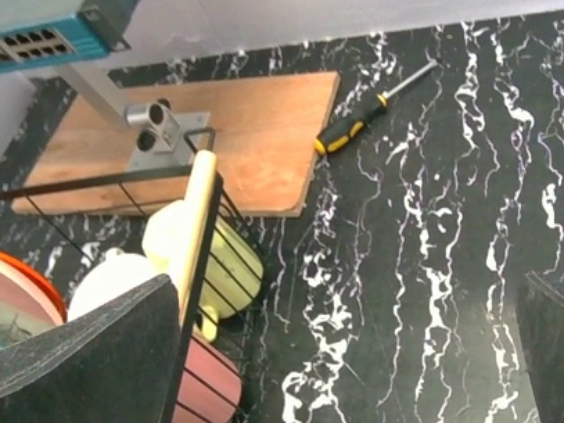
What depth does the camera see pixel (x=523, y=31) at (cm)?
72.7 centimetres
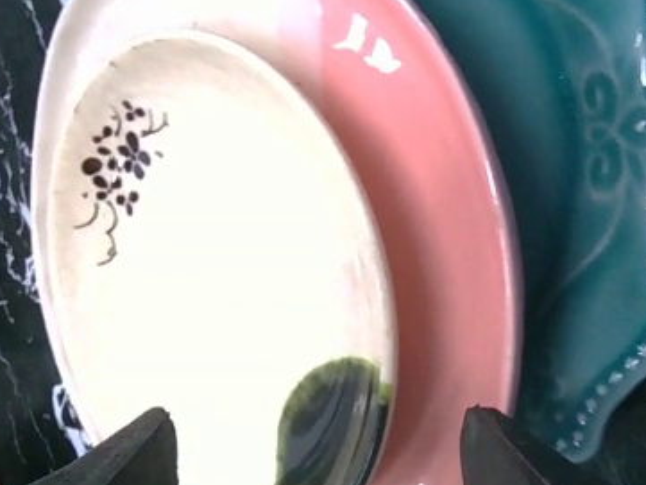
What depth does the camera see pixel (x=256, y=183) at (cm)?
21.5 centimetres
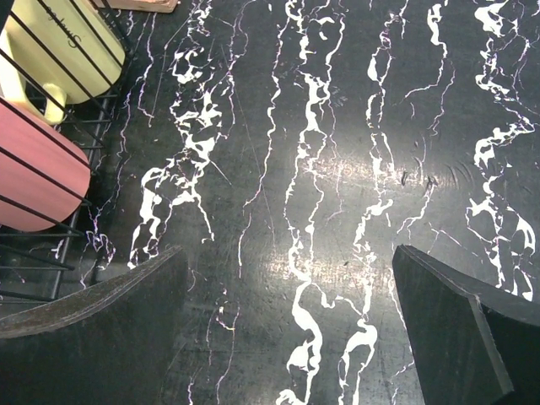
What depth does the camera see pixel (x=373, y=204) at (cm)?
29.5 centimetres
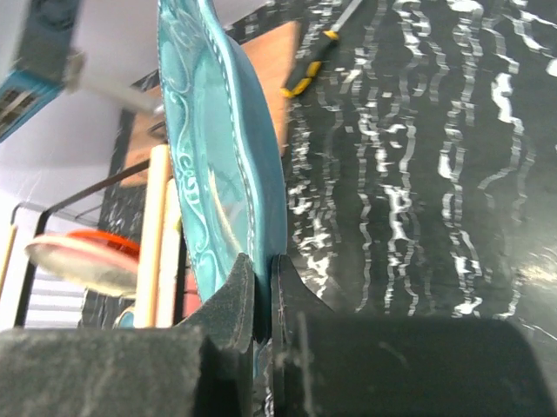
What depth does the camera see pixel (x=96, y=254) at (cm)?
54.9 centimetres
